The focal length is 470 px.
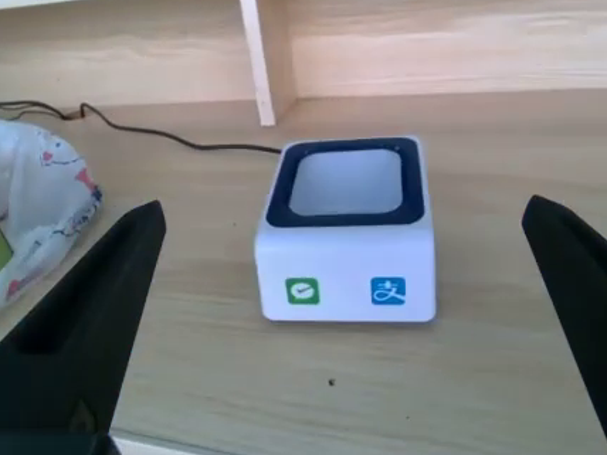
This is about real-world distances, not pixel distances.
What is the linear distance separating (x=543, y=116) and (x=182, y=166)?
1.269ft

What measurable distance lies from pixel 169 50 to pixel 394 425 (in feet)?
1.995

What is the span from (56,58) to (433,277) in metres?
0.714

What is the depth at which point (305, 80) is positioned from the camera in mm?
632

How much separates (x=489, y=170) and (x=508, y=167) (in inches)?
0.64

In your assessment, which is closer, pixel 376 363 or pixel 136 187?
pixel 376 363

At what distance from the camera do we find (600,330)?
0.293ft

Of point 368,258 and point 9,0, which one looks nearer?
point 368,258

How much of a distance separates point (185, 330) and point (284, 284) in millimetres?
75

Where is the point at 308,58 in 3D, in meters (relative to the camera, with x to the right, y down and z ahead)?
(0.008, -0.221, 0.616)

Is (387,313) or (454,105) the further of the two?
(454,105)

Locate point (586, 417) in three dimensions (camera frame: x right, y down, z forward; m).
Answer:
(0.126, 0.085, 0.203)

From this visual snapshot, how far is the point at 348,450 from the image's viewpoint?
20.5 cm

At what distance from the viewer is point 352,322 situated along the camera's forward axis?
10.59 inches

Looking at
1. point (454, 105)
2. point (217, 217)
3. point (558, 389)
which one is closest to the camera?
point (558, 389)

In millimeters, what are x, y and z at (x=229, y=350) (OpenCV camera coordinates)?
(-41, 69, 263)

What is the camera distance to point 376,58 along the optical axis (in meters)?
0.591

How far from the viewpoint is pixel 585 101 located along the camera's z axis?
516mm

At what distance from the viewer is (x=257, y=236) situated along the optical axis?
0.810 ft

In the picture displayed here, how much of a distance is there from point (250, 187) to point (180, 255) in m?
0.109

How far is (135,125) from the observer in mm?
632

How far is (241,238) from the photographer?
35.9 centimetres

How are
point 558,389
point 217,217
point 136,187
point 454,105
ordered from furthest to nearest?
point 454,105 → point 136,187 → point 217,217 → point 558,389
